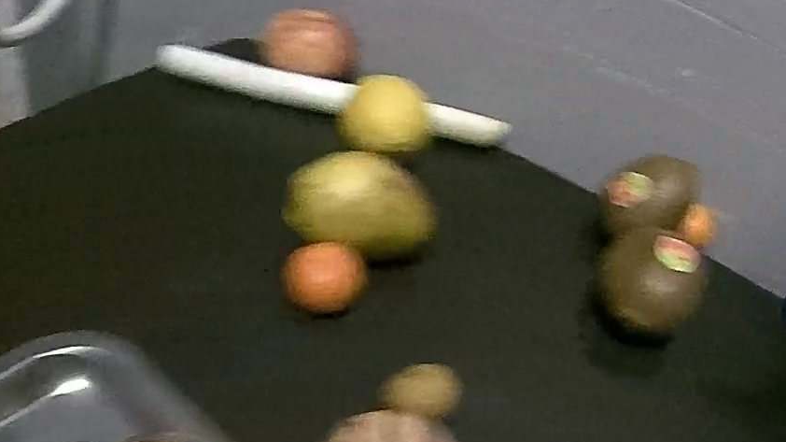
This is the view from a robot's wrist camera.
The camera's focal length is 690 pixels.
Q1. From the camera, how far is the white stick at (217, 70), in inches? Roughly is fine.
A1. Roughly 19 inches.

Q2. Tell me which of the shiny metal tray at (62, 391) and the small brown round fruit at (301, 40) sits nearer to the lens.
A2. The shiny metal tray.

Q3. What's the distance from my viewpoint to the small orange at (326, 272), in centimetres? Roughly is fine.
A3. Roughly 31 centimetres.

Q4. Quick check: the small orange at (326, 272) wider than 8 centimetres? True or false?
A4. False.

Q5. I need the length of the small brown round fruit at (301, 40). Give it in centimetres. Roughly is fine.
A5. Roughly 7 centimetres.

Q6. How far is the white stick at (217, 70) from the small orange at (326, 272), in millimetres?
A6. Roughly 230 millimetres.

